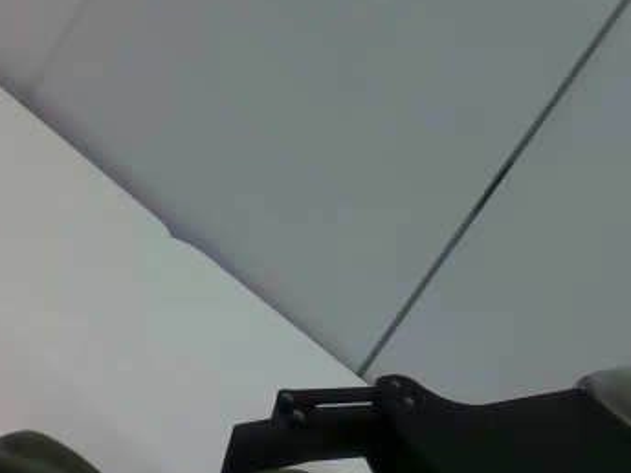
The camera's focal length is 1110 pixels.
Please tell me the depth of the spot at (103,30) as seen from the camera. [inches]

The depth is 37.5 inches.

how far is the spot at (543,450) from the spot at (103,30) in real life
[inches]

Around 27.2 inches, point to point.

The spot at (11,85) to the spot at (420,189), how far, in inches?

Straight line: 15.0 inches.

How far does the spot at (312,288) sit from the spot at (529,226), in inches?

approx 7.1 inches

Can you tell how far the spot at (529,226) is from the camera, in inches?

Looks like 33.0 inches.

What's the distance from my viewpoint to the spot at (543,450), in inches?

It's 14.1 inches away.

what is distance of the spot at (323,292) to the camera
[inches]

Looks like 35.2 inches.

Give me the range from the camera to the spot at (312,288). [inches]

Close to 35.3 inches.

